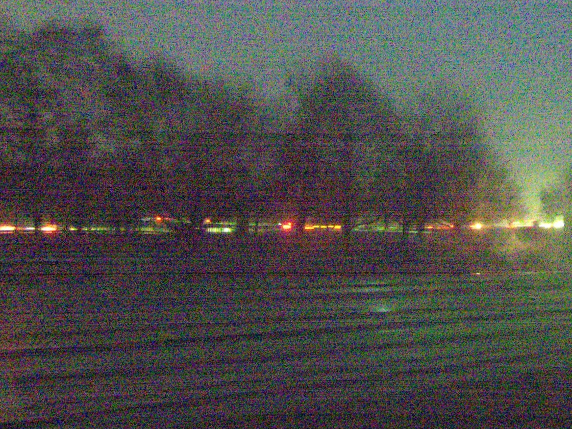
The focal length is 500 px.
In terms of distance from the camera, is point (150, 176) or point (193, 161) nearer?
point (150, 176)

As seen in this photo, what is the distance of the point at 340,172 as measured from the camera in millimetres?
36751

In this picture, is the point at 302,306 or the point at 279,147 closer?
the point at 302,306

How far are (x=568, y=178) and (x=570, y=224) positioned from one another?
158 inches

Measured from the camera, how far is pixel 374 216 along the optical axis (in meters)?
40.2

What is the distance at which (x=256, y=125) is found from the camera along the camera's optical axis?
82.5 feet

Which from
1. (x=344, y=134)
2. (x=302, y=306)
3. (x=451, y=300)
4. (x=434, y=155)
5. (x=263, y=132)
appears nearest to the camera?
(x=302, y=306)

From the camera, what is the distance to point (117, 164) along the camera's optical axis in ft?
77.3

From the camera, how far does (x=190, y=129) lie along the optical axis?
26.1 meters

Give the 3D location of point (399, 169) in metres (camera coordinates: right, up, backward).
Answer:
(7.69, 2.93, -33.36)

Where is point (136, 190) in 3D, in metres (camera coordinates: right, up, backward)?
(-6.83, 1.08, -24.85)

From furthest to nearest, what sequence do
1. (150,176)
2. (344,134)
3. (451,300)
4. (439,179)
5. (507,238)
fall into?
(507,238), (344,134), (439,179), (150,176), (451,300)

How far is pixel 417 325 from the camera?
10.5 ft

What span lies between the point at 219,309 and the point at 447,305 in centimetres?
155

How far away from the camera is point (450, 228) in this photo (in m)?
43.5

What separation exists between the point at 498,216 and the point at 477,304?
28.4 metres

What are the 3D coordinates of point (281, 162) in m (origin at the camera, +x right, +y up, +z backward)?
(-0.12, 2.37, -24.58)

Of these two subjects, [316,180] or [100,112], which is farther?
[316,180]

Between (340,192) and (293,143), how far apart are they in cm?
1071

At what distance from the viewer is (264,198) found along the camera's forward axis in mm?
24271

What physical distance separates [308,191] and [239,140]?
5778 millimetres

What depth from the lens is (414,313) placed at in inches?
128

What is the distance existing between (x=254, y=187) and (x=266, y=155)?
101 inches
